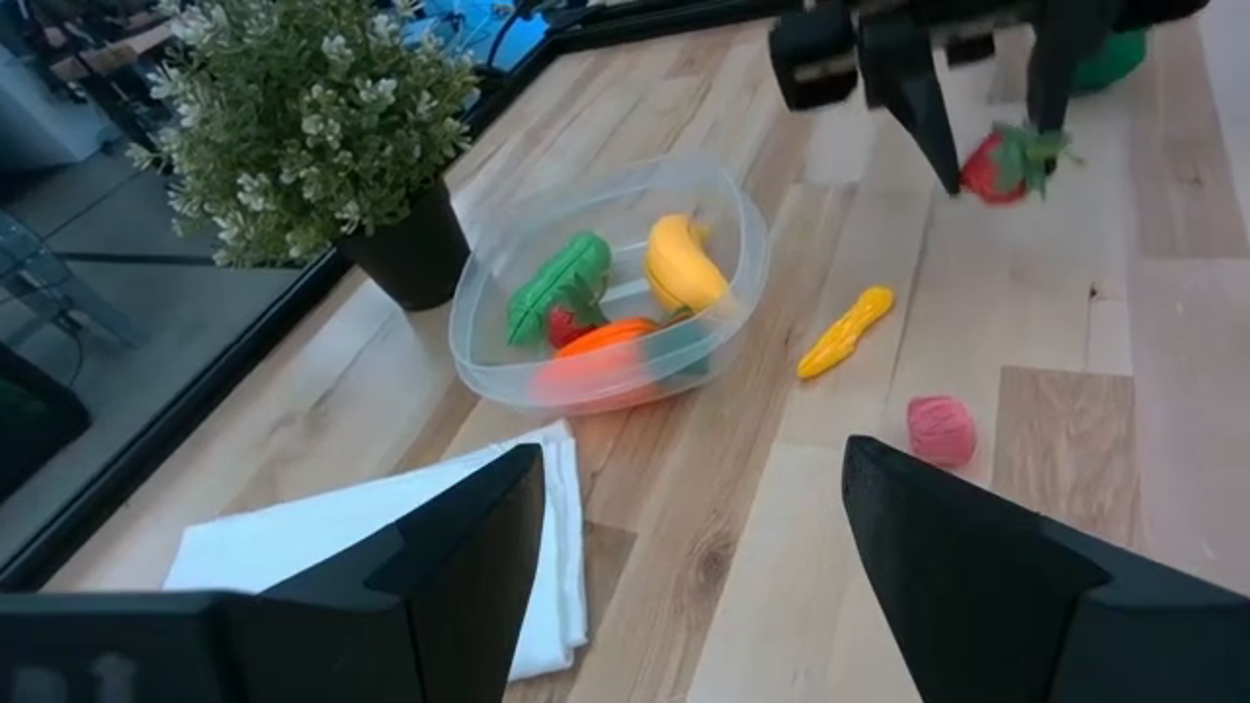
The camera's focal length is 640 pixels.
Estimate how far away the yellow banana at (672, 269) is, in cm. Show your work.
Physical span ≈ 3.4 cm
Edge pixels: (651, 282), (705, 250)
Span in the image = √((705 − 651)² + (282 − 250)²) = 63 px
Distance from the camera = focal length × physical span / span in the image = 640 × 3.4 / 63 = 34.5 cm
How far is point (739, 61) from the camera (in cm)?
59.2
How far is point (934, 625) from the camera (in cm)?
7.9
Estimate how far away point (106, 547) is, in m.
0.40
